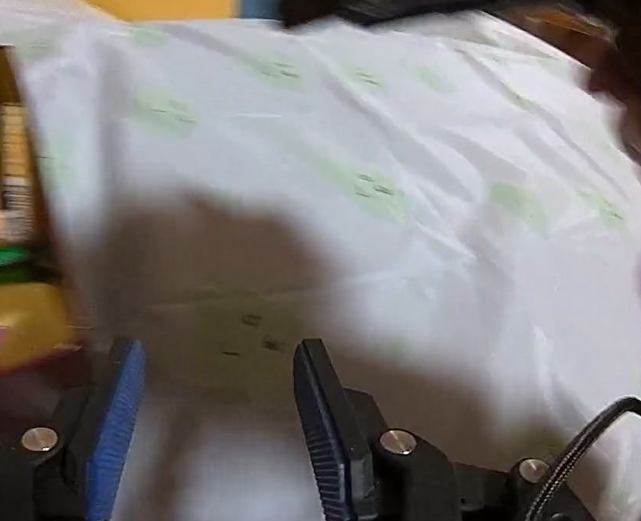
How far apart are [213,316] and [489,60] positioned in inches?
21.90

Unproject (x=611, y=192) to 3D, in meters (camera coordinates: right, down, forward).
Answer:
(0.293, -0.058, 0.405)

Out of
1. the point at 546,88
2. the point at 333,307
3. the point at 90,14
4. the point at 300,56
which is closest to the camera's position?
the point at 333,307

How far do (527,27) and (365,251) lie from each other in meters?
1.133

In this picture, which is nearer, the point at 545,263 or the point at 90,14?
the point at 545,263

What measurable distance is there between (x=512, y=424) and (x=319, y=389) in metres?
0.150

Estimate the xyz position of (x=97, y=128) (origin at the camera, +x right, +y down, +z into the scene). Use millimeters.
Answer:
(-151, -91, 292)

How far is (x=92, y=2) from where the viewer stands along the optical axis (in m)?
0.794

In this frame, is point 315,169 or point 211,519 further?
point 315,169

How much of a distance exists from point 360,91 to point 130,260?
10.97 inches

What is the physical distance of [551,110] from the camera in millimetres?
515

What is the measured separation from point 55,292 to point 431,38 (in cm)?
57.9

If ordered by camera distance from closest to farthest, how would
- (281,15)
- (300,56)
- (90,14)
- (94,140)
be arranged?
(281,15)
(94,140)
(300,56)
(90,14)

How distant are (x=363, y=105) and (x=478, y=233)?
16.1cm

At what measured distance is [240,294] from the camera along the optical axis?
222 millimetres

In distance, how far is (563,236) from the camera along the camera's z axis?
1.069ft

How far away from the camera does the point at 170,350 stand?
19.2 cm

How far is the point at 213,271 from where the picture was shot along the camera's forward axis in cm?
22.7

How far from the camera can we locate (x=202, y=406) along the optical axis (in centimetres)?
17.8

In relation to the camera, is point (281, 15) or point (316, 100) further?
point (316, 100)

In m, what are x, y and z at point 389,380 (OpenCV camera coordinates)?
(0.032, 0.054, 0.209)

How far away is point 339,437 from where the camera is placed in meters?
0.083

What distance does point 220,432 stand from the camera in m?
0.173
